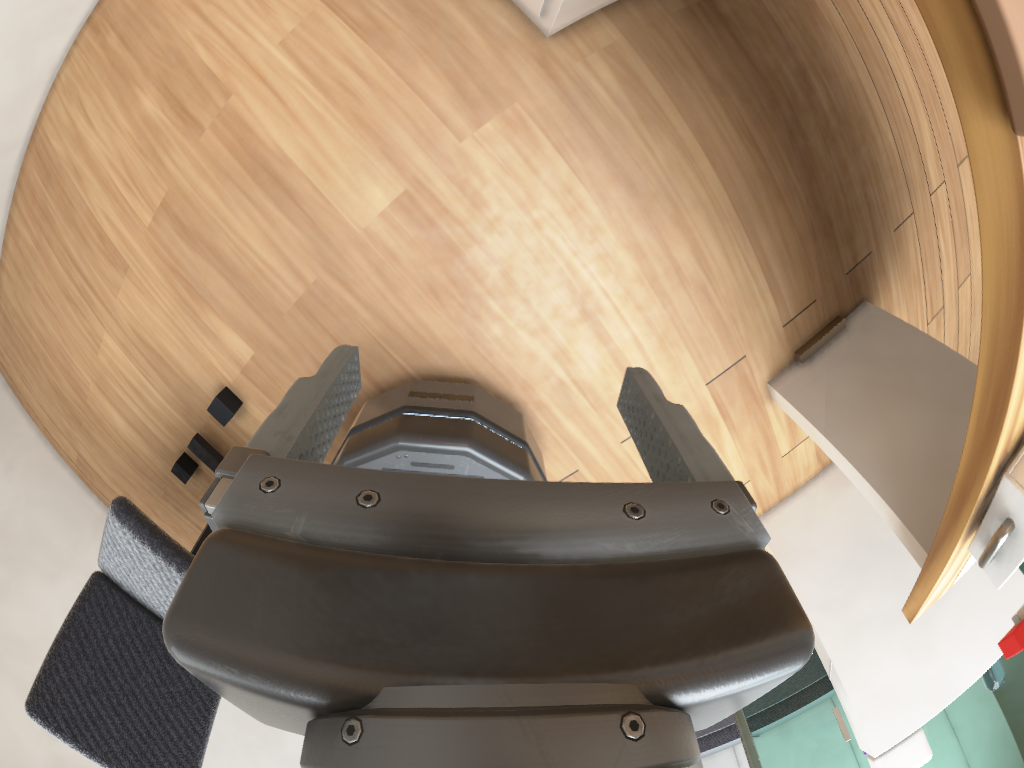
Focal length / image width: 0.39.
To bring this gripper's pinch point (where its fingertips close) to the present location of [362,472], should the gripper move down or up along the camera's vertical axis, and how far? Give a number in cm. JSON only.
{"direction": "down", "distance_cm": 2.0}

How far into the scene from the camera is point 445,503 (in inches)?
2.75

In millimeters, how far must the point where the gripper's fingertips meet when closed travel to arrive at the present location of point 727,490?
105

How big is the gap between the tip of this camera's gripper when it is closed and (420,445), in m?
0.572

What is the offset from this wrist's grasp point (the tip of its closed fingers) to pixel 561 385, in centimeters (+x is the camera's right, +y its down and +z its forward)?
(12.7, 0.7, 78.9)

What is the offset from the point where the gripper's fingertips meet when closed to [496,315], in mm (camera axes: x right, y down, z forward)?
(-26, -146, 698)

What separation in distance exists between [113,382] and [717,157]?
6.125 ft

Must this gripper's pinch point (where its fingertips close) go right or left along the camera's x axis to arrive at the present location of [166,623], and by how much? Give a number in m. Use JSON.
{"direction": "left", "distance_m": 0.044}

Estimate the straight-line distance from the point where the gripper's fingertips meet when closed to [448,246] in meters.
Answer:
0.691

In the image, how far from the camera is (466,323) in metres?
0.866

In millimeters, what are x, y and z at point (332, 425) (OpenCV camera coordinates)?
(-62, 14, 128)

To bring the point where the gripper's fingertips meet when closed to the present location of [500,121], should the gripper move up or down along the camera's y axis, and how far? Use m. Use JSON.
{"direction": "up", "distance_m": 0.511}

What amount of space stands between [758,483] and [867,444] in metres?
0.584

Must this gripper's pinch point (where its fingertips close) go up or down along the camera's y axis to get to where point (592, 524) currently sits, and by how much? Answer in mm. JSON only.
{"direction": "down", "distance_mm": 29}

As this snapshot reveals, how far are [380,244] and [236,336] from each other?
460 millimetres

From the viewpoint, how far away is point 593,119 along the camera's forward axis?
66.8 cm

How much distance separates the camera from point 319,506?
6.4 cm

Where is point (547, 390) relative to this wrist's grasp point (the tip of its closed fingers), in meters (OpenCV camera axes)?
(0.093, 0.019, 0.793)

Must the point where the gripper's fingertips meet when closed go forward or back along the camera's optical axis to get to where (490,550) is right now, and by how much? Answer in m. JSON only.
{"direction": "back", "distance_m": 0.102}

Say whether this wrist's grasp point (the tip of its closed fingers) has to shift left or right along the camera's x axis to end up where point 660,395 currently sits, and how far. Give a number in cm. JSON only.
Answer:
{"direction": "right", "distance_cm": 6.4}
